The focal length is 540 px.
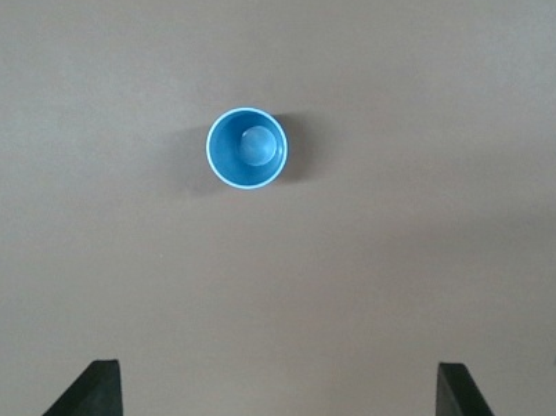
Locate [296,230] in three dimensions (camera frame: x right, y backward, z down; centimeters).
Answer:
(2.2, -62.7, 2.5)

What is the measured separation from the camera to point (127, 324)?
64.9cm

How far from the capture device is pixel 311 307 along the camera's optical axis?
0.639m

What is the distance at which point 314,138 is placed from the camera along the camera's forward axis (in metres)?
0.612

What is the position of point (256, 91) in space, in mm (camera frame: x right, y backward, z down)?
(-24, -607, -132)

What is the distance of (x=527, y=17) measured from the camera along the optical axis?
58.4 centimetres

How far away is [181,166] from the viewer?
62.2 cm

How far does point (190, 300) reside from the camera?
2.109 feet

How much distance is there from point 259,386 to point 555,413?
368 mm

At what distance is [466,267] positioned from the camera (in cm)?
62.6

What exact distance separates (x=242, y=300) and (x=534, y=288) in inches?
13.76

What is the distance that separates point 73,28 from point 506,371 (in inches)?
25.46

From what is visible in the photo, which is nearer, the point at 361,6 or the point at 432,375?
the point at 361,6

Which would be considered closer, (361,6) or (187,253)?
(361,6)

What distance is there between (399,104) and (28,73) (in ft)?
1.377

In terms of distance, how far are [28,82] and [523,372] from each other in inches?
26.58

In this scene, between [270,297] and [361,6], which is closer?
[361,6]

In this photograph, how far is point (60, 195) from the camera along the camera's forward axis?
63.1 cm

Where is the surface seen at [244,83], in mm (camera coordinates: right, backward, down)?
(-38, -607, -141)

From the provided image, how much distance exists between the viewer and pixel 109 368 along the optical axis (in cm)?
14.7

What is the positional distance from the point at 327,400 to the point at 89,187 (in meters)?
0.378
